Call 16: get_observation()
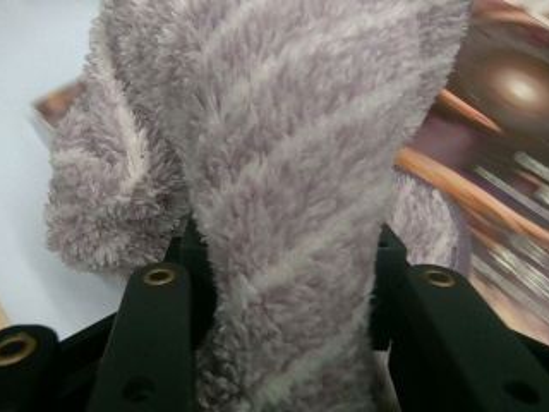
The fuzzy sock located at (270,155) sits 0.06 meters from the camera.
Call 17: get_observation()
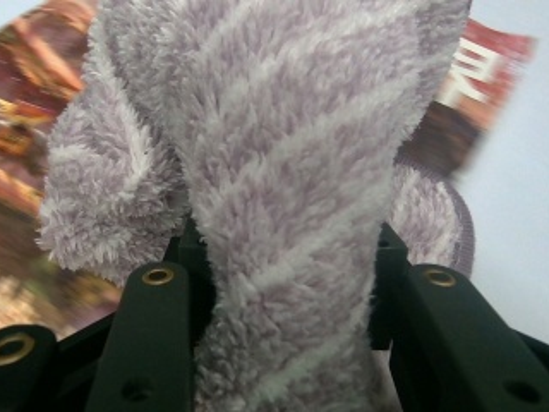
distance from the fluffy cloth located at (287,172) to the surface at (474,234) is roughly 0.10 meters
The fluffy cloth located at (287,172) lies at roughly 0.06 meters from the camera.
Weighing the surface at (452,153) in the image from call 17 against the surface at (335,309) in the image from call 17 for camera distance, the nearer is the surface at (335,309) in the image from call 17.
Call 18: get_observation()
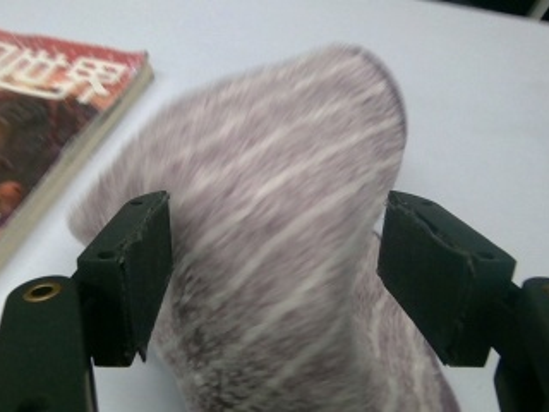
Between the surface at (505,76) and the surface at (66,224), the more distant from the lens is the surface at (505,76).
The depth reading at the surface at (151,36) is 0.28 meters.
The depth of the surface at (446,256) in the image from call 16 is 0.10 meters.
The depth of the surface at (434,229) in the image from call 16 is 0.10 meters.
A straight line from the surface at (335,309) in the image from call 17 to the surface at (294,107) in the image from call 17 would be 0.03 meters long.
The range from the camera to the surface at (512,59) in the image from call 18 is 0.31 meters.
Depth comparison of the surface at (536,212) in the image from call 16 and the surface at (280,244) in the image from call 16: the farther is the surface at (536,212) in the image from call 16.
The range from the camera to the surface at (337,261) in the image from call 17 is 0.06 meters.
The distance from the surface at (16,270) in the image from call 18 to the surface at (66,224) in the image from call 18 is 0.03 meters.
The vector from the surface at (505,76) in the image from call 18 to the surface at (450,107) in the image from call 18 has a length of 0.07 meters.
